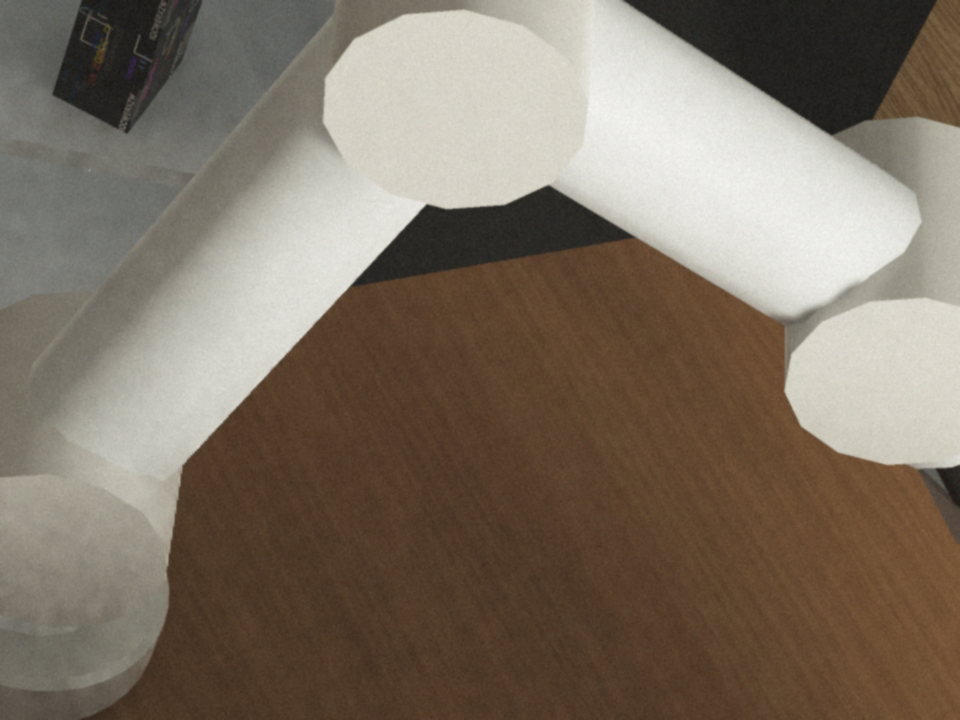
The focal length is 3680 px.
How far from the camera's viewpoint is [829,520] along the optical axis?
194.2 cm

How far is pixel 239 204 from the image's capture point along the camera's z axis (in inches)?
59.03

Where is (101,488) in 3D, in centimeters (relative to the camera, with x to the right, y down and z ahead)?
(-16.3, 5.5, 158.5)

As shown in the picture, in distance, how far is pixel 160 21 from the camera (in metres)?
2.62

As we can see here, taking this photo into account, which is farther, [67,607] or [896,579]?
[896,579]

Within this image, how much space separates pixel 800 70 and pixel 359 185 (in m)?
1.92

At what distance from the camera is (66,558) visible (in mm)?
1619

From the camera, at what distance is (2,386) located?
64.06 inches

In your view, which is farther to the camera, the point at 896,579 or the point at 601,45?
the point at 896,579

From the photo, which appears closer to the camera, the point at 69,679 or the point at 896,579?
the point at 69,679

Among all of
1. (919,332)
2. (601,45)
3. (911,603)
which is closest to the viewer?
(601,45)

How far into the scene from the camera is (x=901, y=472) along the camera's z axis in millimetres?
1983

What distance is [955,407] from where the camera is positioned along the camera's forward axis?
1574 mm

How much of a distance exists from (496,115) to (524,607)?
47.5 centimetres

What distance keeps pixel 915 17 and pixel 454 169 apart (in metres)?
2.08

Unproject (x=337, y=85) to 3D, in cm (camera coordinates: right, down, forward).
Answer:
(-5.5, -10.5, 140.9)

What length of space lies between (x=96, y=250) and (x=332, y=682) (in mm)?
1188

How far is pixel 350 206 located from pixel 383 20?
4.46 inches

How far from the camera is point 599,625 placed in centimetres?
184.4

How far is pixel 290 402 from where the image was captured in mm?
1880

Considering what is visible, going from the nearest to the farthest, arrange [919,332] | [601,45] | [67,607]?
[601,45], [919,332], [67,607]

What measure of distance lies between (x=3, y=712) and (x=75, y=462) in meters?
0.16

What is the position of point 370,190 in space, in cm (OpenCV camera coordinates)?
(-4.4, -6.8, 147.1)
